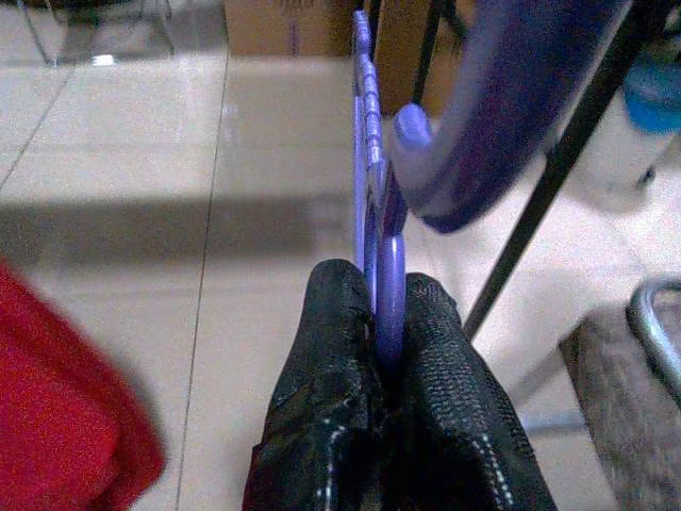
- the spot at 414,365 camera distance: 6.5 centimeters.
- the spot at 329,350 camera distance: 6.4 centimeters.
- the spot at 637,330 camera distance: 47.4 centimeters.
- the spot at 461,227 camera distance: 5.8 centimeters.
